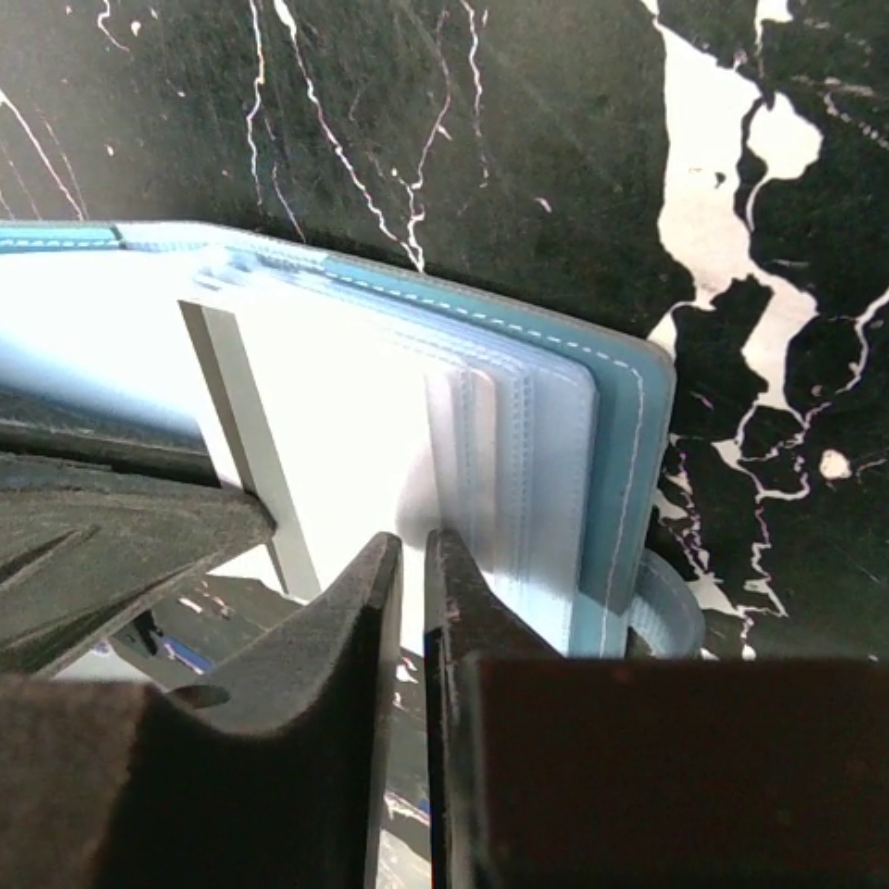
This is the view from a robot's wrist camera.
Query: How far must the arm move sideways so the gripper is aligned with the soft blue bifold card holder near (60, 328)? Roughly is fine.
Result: 7 cm to the left
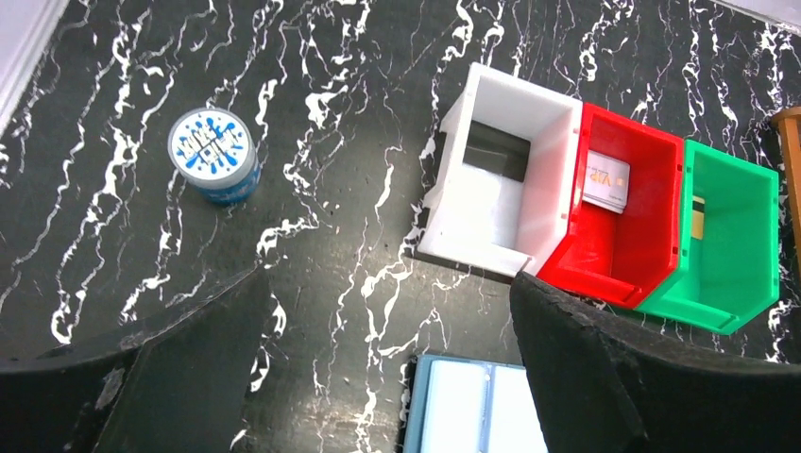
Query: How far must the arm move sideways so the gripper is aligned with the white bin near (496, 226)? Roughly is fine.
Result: 11 cm to the right
